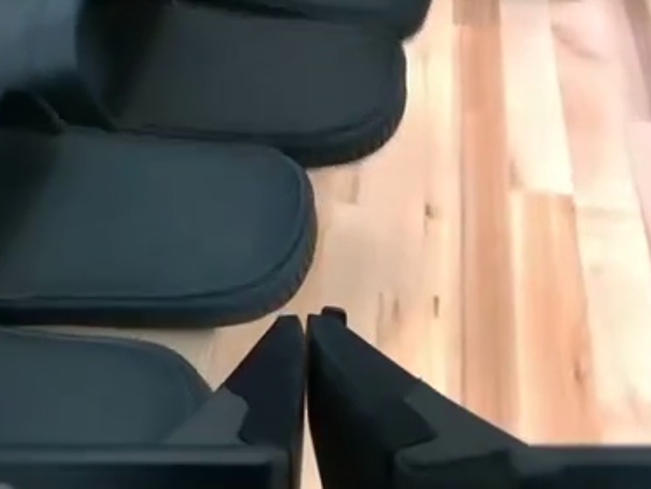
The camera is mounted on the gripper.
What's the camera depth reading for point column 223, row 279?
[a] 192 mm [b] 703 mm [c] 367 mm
[a] 192 mm
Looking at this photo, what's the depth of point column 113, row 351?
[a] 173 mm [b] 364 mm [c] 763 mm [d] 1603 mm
[a] 173 mm
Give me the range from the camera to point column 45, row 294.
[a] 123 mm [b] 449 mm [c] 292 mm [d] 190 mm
[d] 190 mm
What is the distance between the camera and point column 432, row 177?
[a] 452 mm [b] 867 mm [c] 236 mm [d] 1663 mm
[a] 452 mm
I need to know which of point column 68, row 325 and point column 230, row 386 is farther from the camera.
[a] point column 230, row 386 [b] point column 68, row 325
[b] point column 68, row 325
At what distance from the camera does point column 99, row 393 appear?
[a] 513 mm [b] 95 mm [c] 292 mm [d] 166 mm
[d] 166 mm
